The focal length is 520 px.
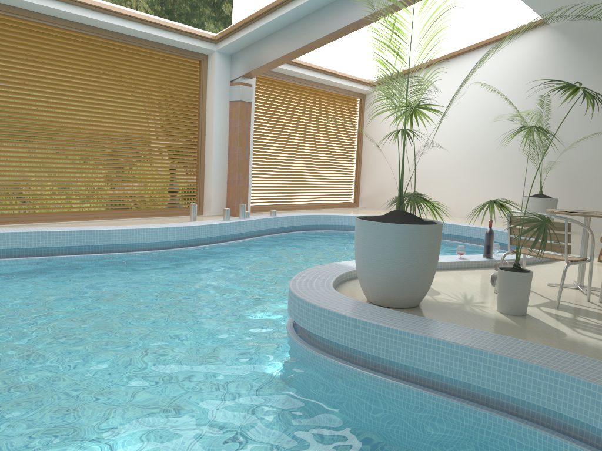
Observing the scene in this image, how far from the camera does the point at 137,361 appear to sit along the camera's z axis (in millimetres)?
3286

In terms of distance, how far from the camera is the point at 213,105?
9706 mm

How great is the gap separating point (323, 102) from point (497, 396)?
426 inches

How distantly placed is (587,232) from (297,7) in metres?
5.68

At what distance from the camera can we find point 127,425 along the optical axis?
2490 mm

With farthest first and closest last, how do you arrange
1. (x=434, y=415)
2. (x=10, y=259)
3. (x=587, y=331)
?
(x=10, y=259) → (x=587, y=331) → (x=434, y=415)

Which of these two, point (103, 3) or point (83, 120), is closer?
point (103, 3)

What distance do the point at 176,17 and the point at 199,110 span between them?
1124 cm

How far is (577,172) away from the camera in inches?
419

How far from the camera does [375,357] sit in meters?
3.34

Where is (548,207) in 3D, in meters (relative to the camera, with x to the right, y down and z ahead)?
(4.73, -0.35, 9.98)

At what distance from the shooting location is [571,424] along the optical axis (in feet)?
8.56

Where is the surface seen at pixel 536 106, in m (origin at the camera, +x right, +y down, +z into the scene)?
(5.01, -2.53, 11.08)

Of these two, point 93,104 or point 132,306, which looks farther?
point 93,104

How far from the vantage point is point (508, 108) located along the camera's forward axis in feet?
37.6

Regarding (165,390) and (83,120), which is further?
(83,120)

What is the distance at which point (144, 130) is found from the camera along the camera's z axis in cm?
915

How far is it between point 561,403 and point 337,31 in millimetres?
7027

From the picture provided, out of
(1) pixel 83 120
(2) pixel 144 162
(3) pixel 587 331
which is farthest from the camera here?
(2) pixel 144 162

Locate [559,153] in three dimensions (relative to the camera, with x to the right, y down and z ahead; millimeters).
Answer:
(5374, -1498, 10844)

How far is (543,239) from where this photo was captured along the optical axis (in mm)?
3468

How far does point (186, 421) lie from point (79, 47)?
24.1ft

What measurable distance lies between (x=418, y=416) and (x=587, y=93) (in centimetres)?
255
